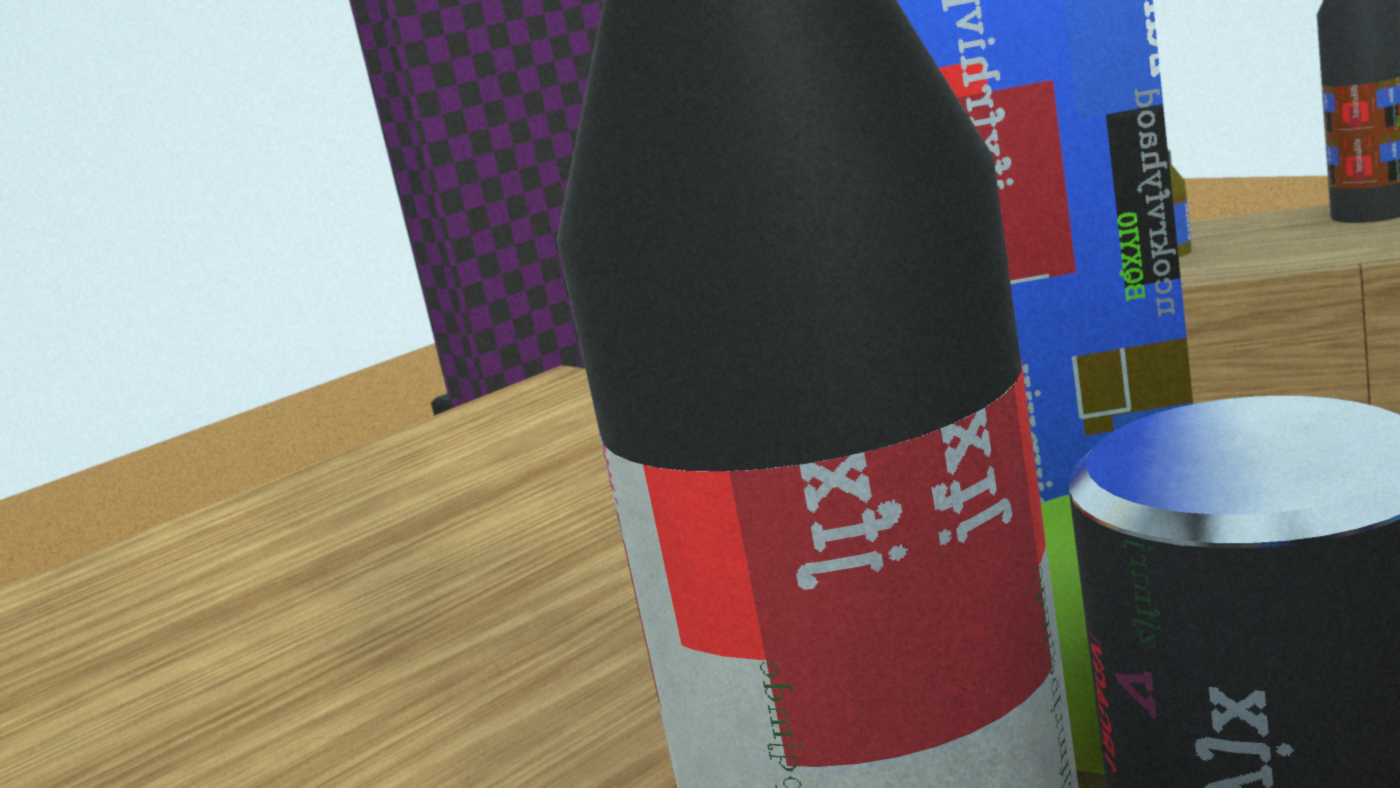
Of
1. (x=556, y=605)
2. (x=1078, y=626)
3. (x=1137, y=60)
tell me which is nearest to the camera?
(x=1078, y=626)

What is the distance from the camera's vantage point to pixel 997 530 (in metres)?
0.243

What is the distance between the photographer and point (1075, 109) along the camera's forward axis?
39.6 centimetres

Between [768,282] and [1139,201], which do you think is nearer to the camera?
[768,282]

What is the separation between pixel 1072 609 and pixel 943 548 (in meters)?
0.141

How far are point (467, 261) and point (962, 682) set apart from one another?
110.6cm

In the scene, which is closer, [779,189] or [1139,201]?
[779,189]

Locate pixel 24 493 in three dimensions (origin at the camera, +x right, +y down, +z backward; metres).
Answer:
(-1.972, 0.291, -4.300)

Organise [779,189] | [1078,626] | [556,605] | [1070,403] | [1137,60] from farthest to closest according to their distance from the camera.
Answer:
1. [556,605]
2. [1070,403]
3. [1137,60]
4. [1078,626]
5. [779,189]

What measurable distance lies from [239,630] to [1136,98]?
1.361 ft

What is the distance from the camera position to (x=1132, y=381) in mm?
417

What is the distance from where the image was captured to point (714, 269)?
22.1 cm

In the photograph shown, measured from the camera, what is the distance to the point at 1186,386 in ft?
1.368

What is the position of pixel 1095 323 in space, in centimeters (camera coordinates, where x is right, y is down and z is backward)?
(11.1, -2.0, -41.3)

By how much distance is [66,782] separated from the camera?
507mm

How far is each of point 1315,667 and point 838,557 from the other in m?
0.107

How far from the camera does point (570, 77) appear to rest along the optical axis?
1361 mm

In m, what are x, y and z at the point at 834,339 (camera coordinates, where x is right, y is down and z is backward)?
(0.020, -0.008, -0.223)

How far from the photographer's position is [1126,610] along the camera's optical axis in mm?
295

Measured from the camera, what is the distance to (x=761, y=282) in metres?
0.220

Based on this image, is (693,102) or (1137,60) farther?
(1137,60)

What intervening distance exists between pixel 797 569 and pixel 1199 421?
5.21 inches

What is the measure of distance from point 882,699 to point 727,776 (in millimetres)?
34
